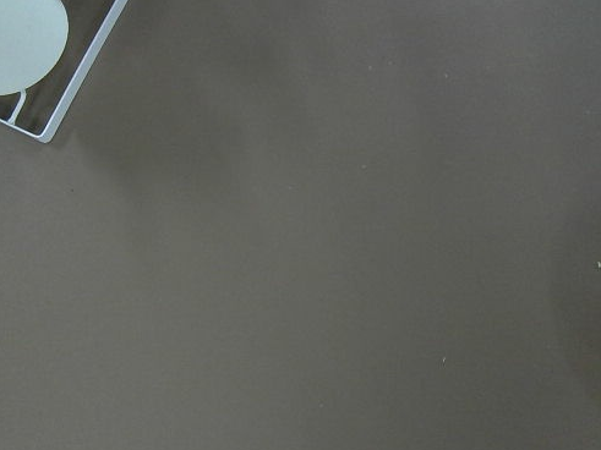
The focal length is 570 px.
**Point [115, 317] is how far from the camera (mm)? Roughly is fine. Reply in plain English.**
380 millimetres from the camera.

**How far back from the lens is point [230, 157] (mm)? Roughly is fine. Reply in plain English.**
Looks like 400 millimetres.

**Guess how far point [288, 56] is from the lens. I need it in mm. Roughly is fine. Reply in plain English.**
The depth is 412 millimetres.

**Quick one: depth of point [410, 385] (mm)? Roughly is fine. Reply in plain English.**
Close to 390 millimetres.

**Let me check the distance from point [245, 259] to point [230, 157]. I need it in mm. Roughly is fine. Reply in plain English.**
Close to 73 millimetres.

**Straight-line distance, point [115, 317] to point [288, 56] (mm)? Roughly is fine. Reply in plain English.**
I'd say 220 millimetres.

